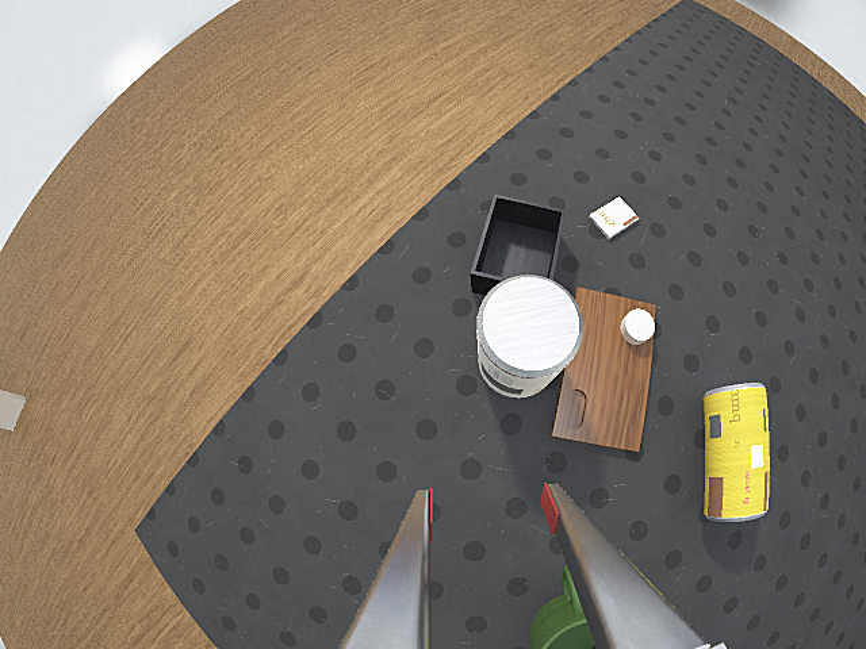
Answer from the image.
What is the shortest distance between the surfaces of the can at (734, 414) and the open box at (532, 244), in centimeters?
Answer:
18.0
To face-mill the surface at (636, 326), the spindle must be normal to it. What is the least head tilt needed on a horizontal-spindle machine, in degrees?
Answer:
90
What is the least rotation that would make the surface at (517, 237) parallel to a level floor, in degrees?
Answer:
0
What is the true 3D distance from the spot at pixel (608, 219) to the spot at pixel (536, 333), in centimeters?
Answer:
21.9
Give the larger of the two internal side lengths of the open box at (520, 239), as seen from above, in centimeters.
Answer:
8.5
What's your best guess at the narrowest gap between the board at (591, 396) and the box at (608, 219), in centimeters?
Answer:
6.9
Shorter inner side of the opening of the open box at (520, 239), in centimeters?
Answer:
6.6
